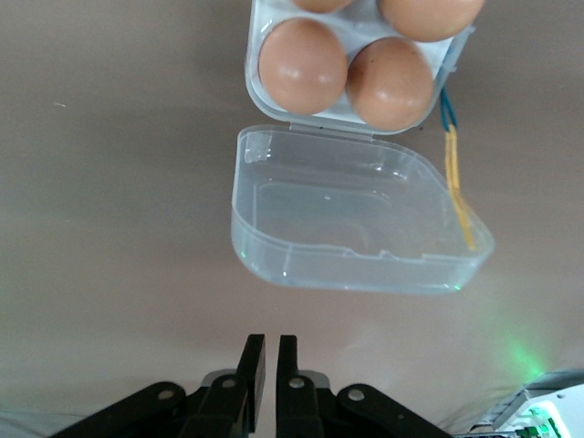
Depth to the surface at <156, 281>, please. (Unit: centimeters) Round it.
about 32 centimeters
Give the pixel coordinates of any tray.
<265, 105>
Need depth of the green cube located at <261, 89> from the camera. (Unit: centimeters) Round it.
green cube not found
